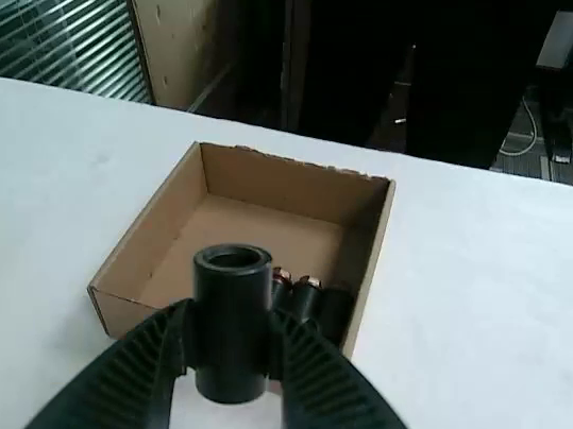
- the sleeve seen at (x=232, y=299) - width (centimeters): 2
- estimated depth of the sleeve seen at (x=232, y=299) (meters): 0.12
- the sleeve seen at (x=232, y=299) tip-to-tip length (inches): 2
